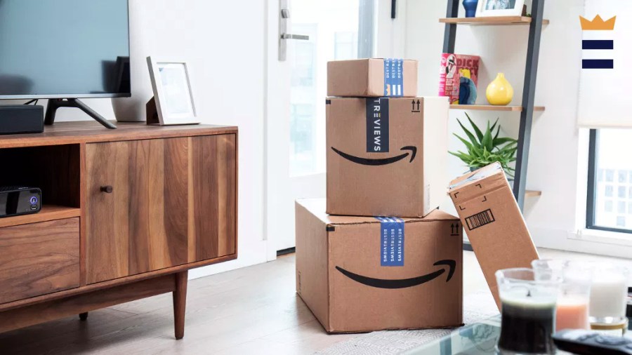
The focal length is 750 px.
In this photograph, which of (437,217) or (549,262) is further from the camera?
(437,217)

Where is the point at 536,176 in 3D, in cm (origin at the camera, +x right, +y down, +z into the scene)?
(116, -1, 393)

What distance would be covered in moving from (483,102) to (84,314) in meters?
2.45

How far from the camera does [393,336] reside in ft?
7.80

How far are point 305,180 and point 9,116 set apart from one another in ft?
6.45

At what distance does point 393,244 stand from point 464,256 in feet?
4.40

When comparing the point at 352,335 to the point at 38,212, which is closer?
the point at 38,212

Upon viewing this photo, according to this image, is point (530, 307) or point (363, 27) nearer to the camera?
point (530, 307)

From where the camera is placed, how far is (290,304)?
9.06 ft

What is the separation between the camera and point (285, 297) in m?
2.85

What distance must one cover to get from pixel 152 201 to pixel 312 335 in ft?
2.24

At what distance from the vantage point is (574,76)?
3754mm

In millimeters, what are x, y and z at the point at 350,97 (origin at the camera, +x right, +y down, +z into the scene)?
(112, -265, 2469)

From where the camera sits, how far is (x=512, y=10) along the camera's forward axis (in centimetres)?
363

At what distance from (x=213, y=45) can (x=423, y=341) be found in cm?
153

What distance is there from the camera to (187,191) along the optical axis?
2273mm

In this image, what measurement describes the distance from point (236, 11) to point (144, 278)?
1420mm

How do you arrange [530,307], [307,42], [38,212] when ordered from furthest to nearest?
[307,42]
[38,212]
[530,307]

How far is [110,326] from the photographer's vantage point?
248 centimetres

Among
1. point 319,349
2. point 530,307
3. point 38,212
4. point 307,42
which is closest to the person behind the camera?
point 530,307

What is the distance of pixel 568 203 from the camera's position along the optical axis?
3.84m

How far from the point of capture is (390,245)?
2.40 m

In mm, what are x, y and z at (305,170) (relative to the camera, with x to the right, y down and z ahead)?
(-51, -37, 3750)
